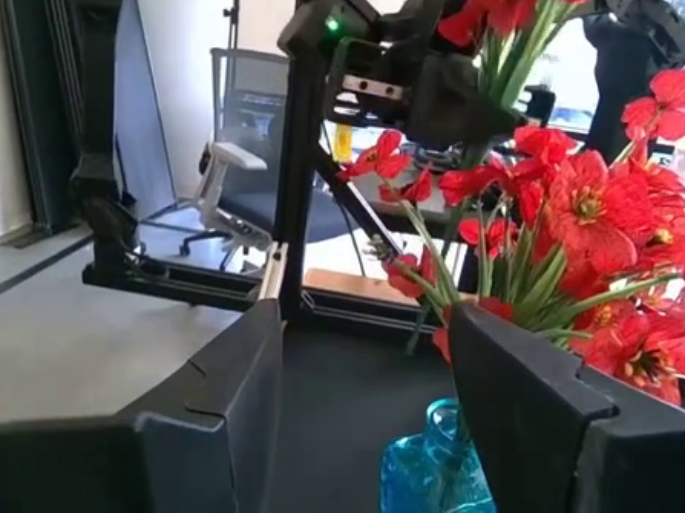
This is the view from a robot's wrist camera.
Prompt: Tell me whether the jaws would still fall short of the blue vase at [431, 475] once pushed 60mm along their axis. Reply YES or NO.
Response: YES.

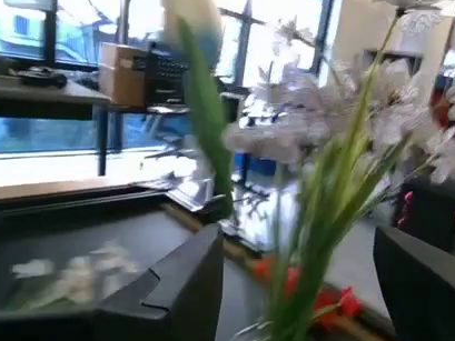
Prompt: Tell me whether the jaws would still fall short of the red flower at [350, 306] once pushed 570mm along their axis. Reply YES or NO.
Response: NO.

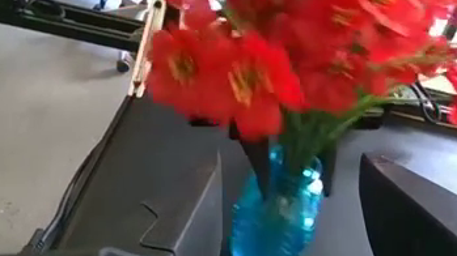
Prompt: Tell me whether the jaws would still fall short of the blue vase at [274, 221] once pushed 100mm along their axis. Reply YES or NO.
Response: YES.

